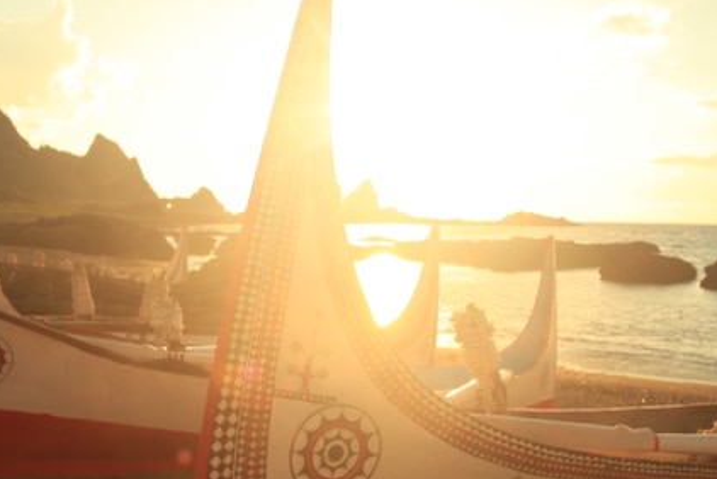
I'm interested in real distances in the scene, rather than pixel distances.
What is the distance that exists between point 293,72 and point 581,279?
55932mm

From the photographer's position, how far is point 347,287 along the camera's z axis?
4.46m

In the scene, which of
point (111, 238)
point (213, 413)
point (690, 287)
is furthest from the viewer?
point (690, 287)

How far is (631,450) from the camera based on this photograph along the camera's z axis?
5.66 meters

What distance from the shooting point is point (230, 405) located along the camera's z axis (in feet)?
13.5

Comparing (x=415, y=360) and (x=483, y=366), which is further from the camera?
(x=415, y=360)

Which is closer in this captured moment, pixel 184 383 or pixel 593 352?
pixel 184 383

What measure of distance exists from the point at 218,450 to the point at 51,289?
15.0 meters

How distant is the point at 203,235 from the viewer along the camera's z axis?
226 ft

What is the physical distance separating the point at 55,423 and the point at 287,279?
178 inches

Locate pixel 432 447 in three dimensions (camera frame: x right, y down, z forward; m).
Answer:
(0.39, 1.12, 4.60)

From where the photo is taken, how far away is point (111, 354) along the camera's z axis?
784cm

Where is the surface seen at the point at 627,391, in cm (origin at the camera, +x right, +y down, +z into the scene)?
(541, 308, 1744)

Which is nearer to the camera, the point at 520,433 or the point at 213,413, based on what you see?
the point at 213,413

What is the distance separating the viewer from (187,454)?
27.8 feet

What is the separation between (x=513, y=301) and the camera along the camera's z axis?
42.6m

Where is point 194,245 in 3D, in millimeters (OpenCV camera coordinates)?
(-11982, 463, 61228)

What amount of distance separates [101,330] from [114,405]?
2429 millimetres

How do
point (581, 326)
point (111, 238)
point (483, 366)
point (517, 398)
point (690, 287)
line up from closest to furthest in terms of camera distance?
point (483, 366)
point (517, 398)
point (581, 326)
point (111, 238)
point (690, 287)

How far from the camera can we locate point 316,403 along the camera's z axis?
4.29m

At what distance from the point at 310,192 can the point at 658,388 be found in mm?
15614

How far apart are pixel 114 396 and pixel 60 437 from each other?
0.61m

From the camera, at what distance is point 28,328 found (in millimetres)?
7576
